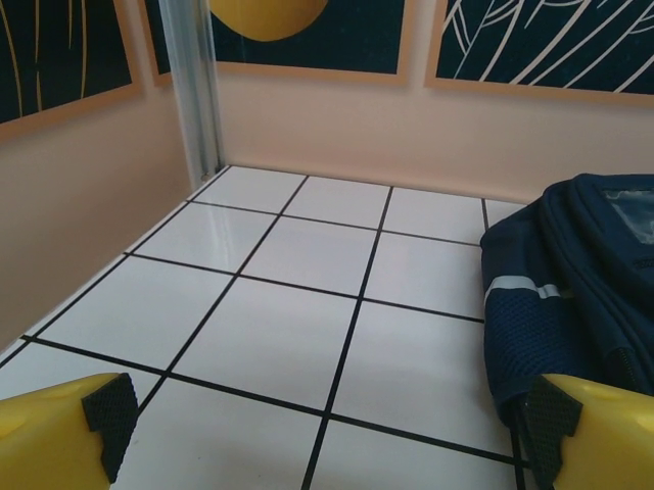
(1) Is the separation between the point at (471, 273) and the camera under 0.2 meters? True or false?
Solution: false
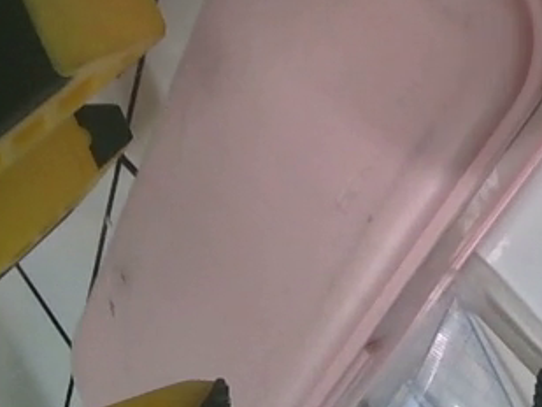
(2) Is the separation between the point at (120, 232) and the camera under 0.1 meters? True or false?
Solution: false
